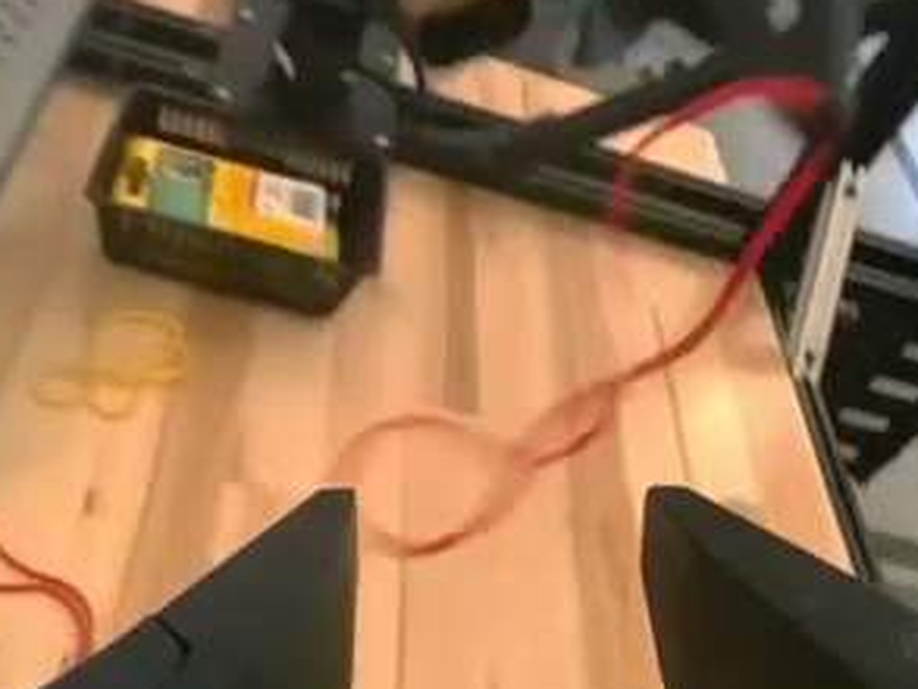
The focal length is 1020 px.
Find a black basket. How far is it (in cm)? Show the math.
Pixel: (158, 245)
Edge pixels: (96, 166), (379, 245)
Apparent size = √((379 − 96)² + (245 − 166)²) = 294 px
Actual size ≈ 15.7 cm
Distance = focal length × actual size ÷ apparent size = 1020 × 15.7 ÷ 294 = 54.5 cm
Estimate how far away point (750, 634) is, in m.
0.080
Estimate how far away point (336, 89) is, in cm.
66.7
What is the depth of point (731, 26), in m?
0.208
